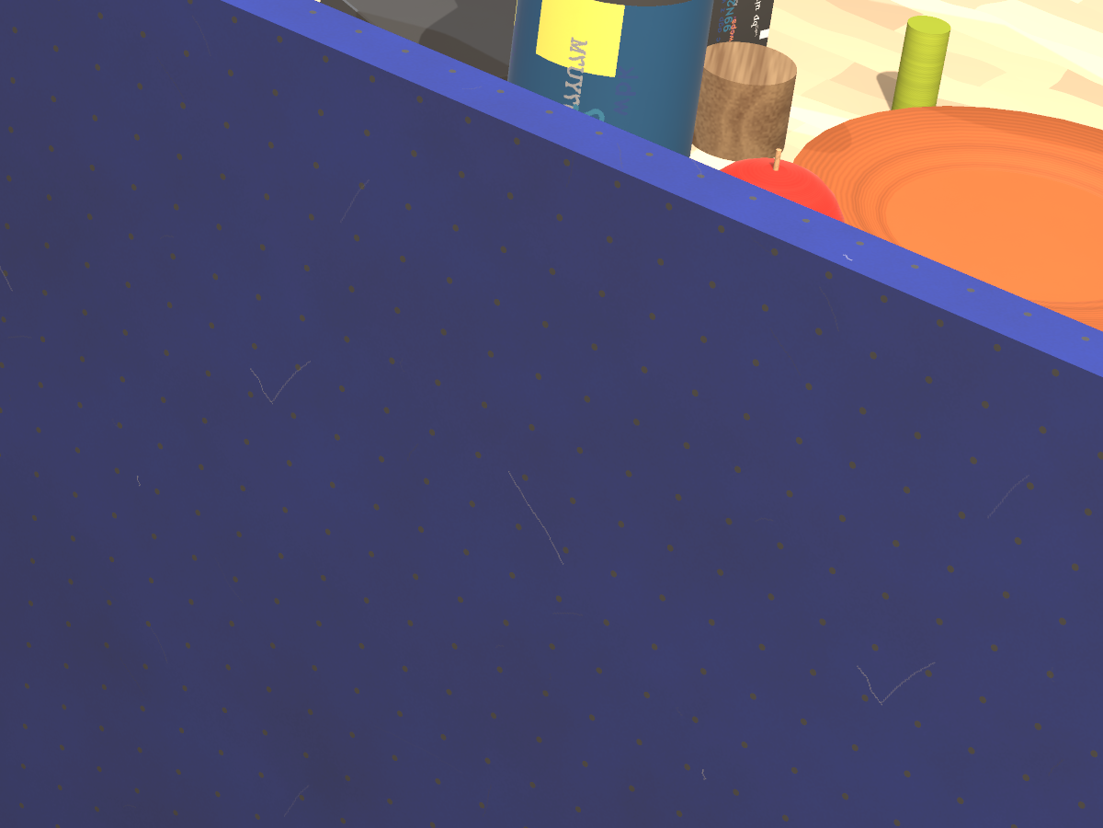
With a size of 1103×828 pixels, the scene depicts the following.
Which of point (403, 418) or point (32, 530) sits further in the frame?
point (32, 530)

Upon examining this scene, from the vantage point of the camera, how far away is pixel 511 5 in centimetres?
175.0

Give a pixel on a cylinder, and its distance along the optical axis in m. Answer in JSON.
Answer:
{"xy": [921, 63], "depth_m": 1.764}

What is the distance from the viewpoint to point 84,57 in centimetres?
95.7

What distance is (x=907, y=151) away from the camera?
1729 mm

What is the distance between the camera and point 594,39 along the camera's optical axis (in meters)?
1.495

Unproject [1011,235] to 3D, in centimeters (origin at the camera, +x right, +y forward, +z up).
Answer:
(22.7, 167.5, 8.8)

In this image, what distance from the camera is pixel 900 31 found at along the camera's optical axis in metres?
1.882

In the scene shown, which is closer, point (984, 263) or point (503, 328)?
point (503, 328)

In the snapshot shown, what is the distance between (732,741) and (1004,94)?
976mm

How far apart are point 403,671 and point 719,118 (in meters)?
0.782

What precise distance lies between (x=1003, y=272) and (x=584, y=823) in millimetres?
742

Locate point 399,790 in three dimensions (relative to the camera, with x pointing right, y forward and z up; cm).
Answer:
(-4.4, 99.1, -11.0)

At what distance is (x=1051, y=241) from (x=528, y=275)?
0.826 metres

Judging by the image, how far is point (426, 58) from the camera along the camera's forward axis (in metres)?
0.902

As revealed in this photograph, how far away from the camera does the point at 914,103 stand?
5.826 feet

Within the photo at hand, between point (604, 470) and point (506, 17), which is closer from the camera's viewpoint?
point (604, 470)

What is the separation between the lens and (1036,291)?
64.05 inches
